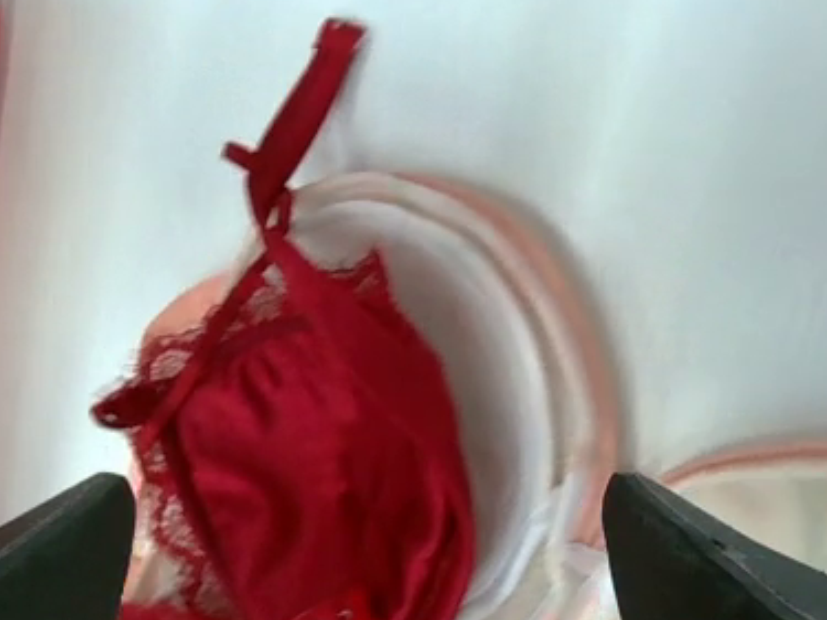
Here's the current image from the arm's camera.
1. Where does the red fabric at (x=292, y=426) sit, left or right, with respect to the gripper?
left
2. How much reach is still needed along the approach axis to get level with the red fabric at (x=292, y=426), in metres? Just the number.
0.111
